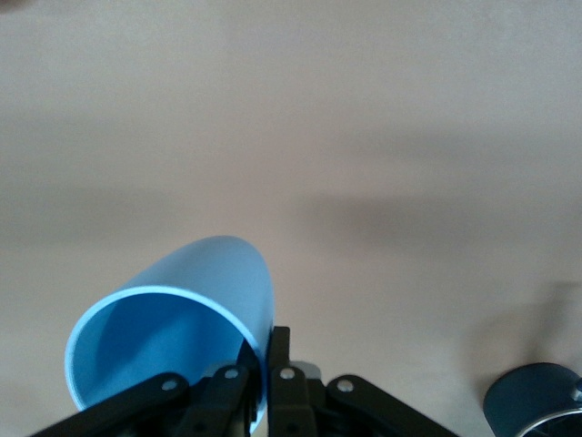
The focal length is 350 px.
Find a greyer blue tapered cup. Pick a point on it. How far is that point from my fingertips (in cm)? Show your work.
Where the fingertips would meet: pixel (270, 348), depth ≈ 16.4 cm
Greyer blue tapered cup: pixel (183, 318), depth ≈ 21.2 cm
Forward = object depth - fingertip depth = 21.2 - 16.4 = 4.8 cm
Right of the fingertips ≈ -5.6 cm
Down from the fingertips ≈ -0.1 cm
Straight-line distance = sqrt(forward^2 + right^2 + down^2) = sqrt(4.8^2 + (-5.6)^2 + (-0.1)^2) = 7.4 cm
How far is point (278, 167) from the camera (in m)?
0.417
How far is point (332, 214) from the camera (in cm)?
44.0
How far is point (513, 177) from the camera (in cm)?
41.9
